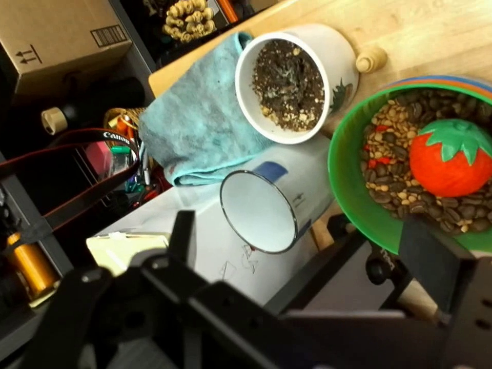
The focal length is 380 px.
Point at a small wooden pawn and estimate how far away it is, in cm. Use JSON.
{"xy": [371, 59], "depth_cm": 25.7}
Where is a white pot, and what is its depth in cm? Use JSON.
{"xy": [335, 56], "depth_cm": 25.7}
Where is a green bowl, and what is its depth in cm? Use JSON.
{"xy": [353, 210], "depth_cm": 27.0}
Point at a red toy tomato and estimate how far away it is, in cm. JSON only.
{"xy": [452, 164], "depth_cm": 20.6}
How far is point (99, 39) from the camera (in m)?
0.83
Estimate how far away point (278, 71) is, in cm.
29.3
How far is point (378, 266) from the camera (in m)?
0.29
